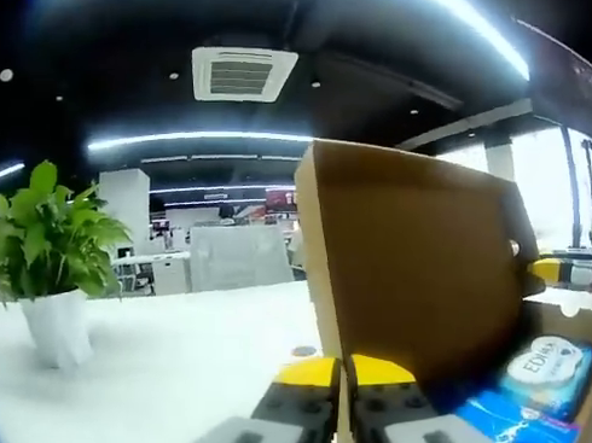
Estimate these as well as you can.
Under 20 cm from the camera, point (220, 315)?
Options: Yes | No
No
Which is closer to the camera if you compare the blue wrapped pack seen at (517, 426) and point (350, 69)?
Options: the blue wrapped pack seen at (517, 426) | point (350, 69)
the blue wrapped pack seen at (517, 426)
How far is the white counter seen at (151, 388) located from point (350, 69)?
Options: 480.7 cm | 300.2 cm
300.2 cm
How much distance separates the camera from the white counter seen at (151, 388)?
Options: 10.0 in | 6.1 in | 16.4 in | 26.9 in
10.0 in
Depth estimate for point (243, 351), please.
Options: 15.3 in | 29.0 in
15.3 in
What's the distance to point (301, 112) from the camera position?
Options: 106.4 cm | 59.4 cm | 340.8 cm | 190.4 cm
340.8 cm
